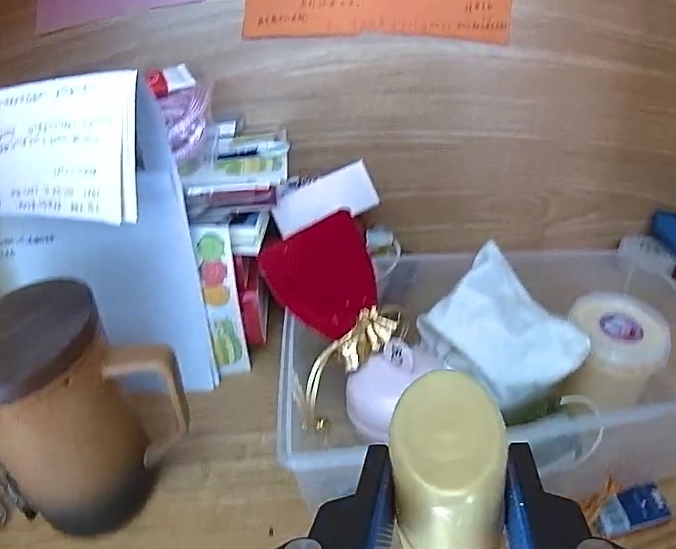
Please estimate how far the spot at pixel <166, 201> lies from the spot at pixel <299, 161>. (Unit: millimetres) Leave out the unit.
153
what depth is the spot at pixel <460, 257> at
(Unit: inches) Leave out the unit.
12.3
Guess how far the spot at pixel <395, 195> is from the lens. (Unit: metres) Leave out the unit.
0.410
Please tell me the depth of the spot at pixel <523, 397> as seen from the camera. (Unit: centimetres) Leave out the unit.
24.1
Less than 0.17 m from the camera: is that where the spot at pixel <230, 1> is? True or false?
false
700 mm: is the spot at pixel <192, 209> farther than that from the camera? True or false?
false
